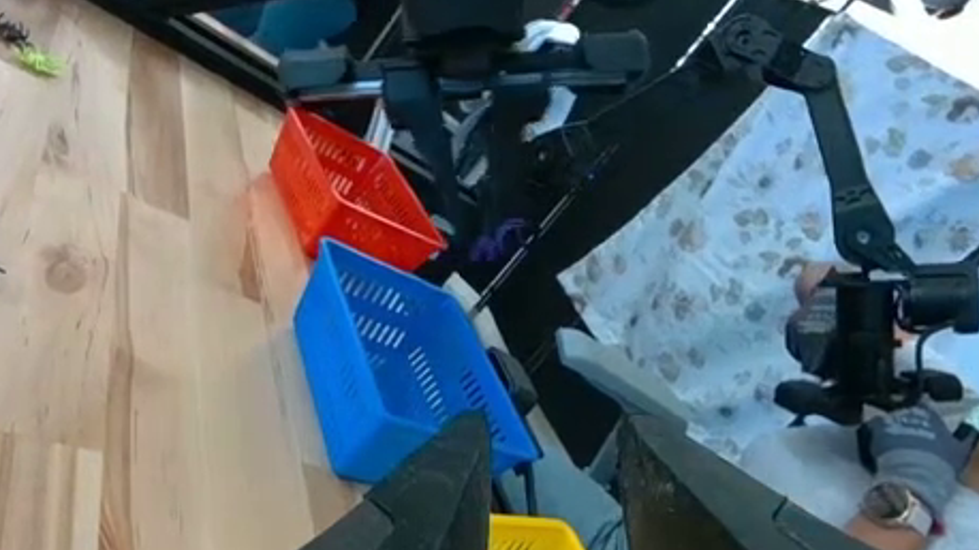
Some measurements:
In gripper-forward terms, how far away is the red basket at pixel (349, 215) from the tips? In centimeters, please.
Looking down the gripper's axis, the fingertips are behind the red basket at pixel (349, 215) by 40.9 centimeters.
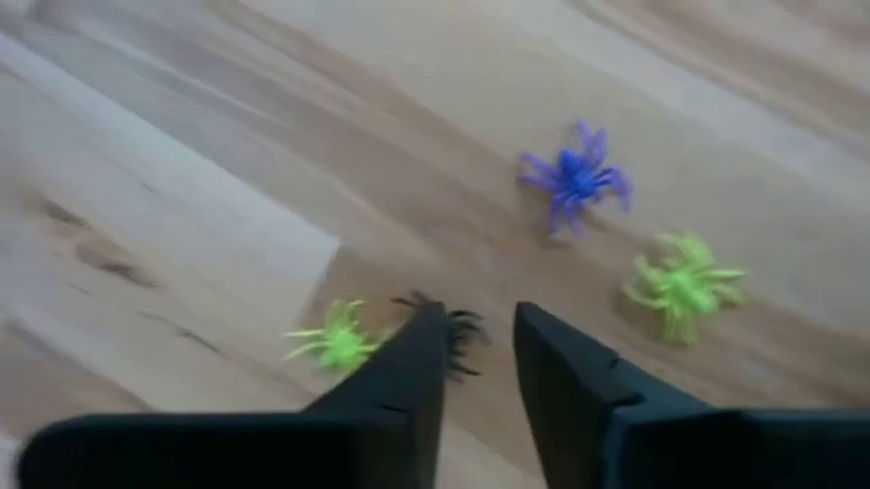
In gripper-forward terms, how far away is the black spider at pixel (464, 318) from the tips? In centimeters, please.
Looking down the gripper's axis, the fingertips are behind the black spider at pixel (464, 318) by 3.0 centimeters.
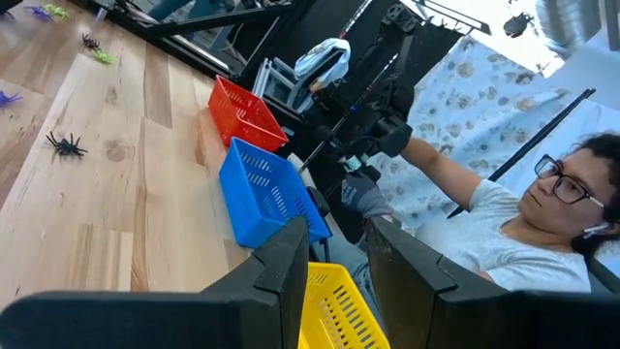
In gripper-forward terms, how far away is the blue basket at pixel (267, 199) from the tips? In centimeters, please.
Looking down the gripper's axis, the fingertips are behind the blue basket at pixel (267, 199) by 33.9 centimeters.
